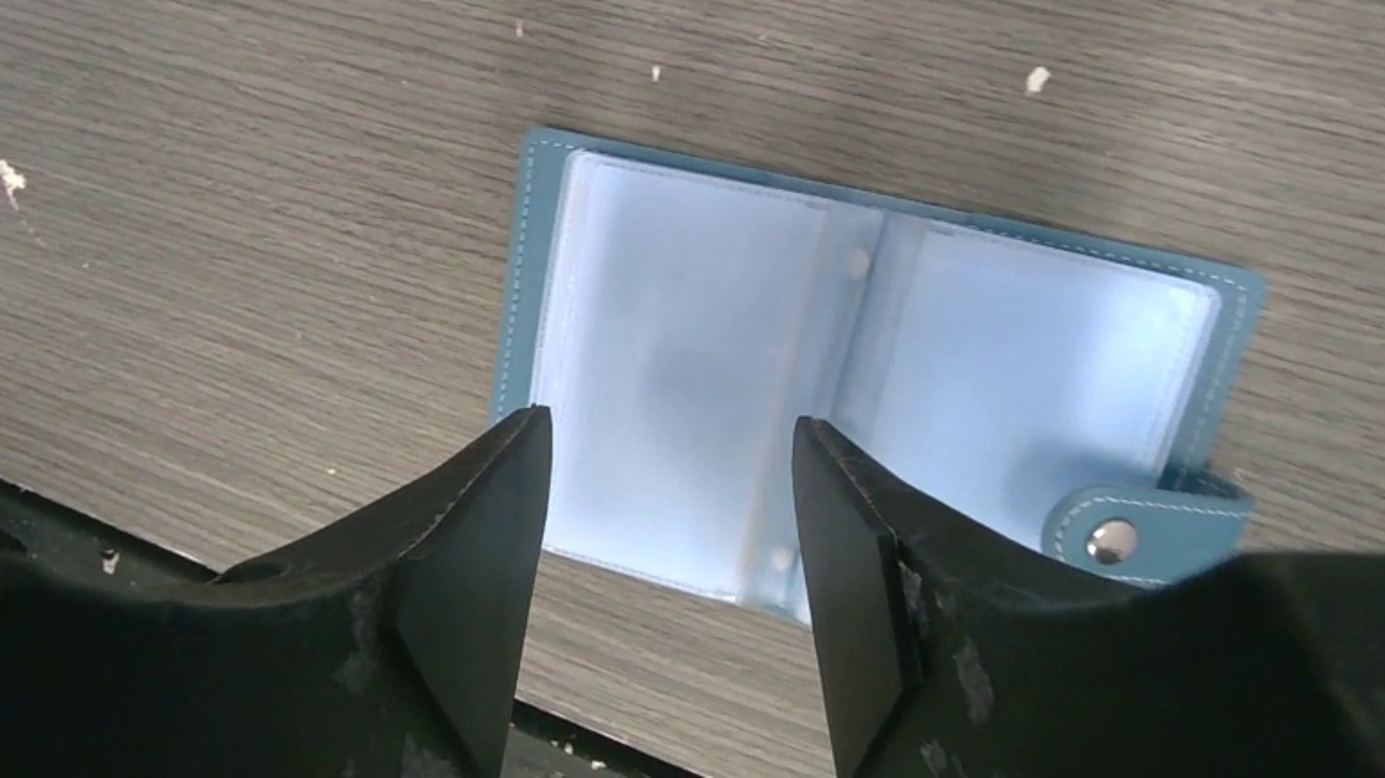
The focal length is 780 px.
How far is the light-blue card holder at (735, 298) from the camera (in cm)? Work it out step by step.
Real span ≈ 16.9 cm
Opposite edges: (500, 340), (1235, 486)
Apparent span = √((1235 - 500)² + (486 - 340)²) = 749 px
Distance = focal length · real span / apparent span = 780 · 16.9 / 749 = 17.6 cm
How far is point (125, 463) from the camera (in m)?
0.238
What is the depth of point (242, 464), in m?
0.227
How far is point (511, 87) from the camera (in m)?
0.185
